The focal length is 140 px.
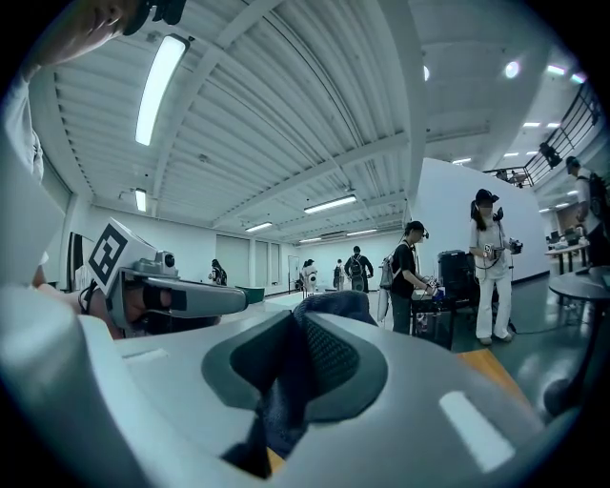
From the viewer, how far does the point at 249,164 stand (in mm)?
2065

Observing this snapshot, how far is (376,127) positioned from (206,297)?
2215 millimetres

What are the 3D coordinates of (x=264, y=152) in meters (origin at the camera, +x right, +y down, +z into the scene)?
(-0.561, -1.266, 1.859)

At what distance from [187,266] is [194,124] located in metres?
4.048

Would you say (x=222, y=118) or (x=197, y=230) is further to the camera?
(x=197, y=230)

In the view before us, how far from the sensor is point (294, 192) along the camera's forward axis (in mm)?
3037

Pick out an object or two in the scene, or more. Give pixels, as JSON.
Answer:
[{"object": "cloth", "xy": [335, 307]}]

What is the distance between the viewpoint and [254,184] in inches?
102.98

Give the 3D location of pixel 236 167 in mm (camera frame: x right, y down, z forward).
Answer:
(-1087, -1182, 2091)

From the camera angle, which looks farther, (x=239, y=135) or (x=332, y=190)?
(x=332, y=190)

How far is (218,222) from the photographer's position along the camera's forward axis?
3.989 m

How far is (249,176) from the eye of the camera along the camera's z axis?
7.786 feet

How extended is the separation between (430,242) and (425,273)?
63.9 centimetres

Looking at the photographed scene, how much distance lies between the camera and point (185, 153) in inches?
61.74

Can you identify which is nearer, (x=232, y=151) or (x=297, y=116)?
(x=297, y=116)

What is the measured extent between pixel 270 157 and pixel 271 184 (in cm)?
72.2

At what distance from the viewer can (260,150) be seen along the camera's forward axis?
181.4cm

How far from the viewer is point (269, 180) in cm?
255.5
